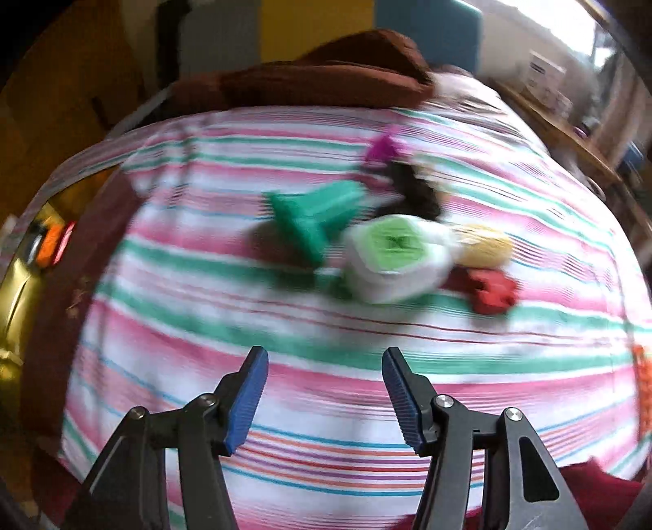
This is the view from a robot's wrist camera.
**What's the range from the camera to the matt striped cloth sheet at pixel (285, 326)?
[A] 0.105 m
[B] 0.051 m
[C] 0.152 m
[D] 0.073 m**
[C] 0.152 m

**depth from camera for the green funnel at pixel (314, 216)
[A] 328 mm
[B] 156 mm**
[B] 156 mm

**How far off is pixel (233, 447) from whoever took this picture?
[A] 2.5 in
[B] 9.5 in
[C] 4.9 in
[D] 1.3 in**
[A] 2.5 in

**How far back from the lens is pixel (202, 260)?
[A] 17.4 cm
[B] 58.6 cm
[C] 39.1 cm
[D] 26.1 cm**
[A] 17.4 cm

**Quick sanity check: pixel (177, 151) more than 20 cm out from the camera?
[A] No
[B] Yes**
[B] Yes

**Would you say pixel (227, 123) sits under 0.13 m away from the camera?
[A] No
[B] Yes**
[A] No

